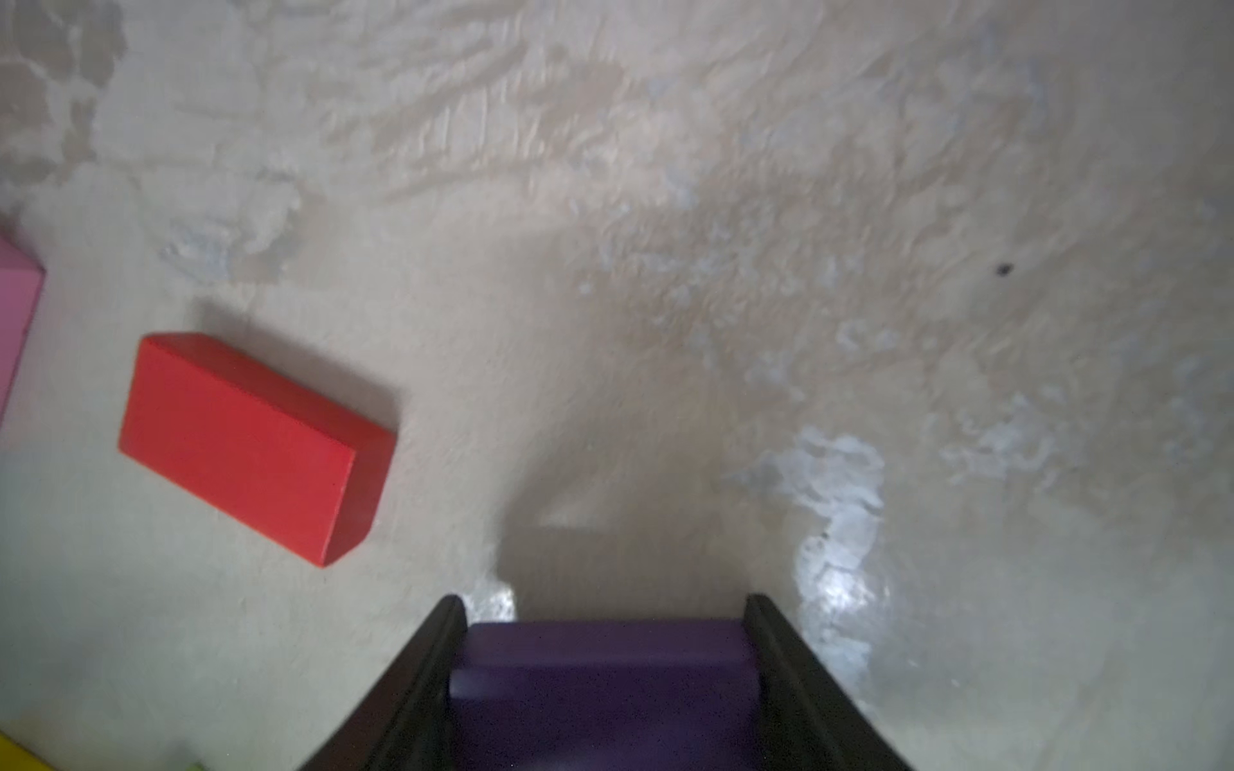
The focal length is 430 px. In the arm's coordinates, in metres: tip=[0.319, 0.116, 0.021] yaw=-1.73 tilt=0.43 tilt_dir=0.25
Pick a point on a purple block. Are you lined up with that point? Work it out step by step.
Purple block: pixel (601, 694)
Going straight down, the gripper lands at: (613, 629)
Gap right in the image ~ 0.001 m
Gap up in the image ~ -0.001 m
Image right, in the arm's axes = (cos(yaw), sin(yaw)) = (cos(-1.73), sin(-1.73)) = (-0.159, -0.987)
Image up, in the arm's axes = (-sin(yaw), cos(yaw)) = (0.987, -0.159)
Move = gap right * image right + gap up * image up = 0.001 * (-0.159, -0.987) + (-0.001) * (0.987, -0.159) = (-0.001, -0.001) m
Target = tip + move = (0.319, 0.116) + (-0.001, -0.001) = (0.318, 0.115) m
Distance to move = sqrt((-0.001)**2 + (-0.001)**2) = 0.001 m
Lined up (within 0.02 m)? 0.001 < 0.02, so yes
